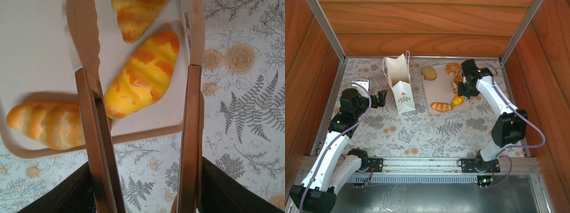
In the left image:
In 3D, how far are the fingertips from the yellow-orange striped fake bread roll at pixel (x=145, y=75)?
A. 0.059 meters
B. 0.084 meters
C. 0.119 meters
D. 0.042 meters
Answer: C
